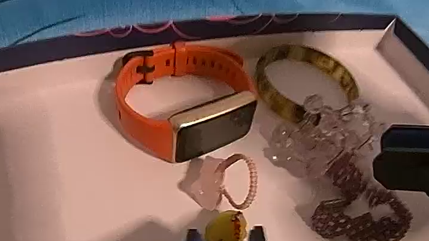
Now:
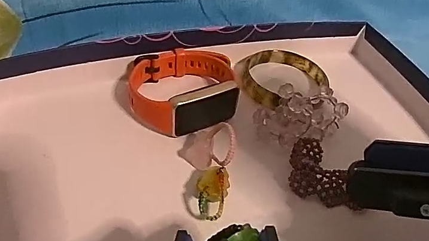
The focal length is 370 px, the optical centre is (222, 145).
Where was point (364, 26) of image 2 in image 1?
[394, 20]
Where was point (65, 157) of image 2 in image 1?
[35, 190]
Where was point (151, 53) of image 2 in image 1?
[145, 48]
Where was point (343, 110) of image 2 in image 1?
[378, 127]
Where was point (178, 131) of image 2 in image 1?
[180, 157]
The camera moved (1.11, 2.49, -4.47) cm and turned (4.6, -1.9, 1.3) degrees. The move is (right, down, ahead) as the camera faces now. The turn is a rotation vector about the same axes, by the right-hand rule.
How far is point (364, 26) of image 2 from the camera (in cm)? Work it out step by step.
Same point in image 1: (394, 20)
Lens distortion: too large to triangulate
Depth ~ 28.4 cm
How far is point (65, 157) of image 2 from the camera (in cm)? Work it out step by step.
Same point in image 1: (35, 190)
Lens distortion: too large to triangulate
Depth ~ 18.4 cm
